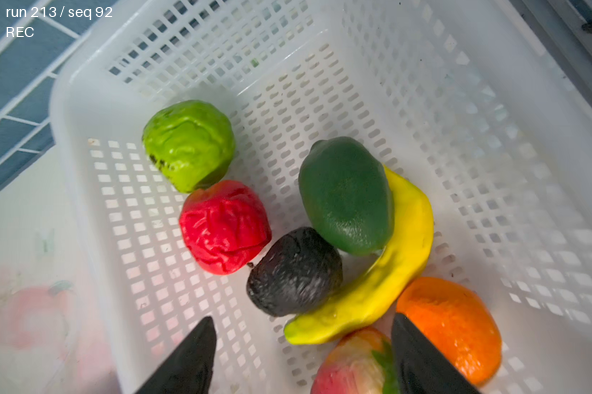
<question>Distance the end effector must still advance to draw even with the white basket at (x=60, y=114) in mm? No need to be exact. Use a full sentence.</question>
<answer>For the fingertips to be even with the white basket at (x=60, y=114), the arm must advance 123 millimeters.</answer>
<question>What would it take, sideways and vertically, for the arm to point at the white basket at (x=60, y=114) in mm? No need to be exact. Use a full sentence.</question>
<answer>Aiming the tool tip at the white basket at (x=60, y=114) without moving forward requires 181 millimeters to the left and 52 millimeters up.</answer>
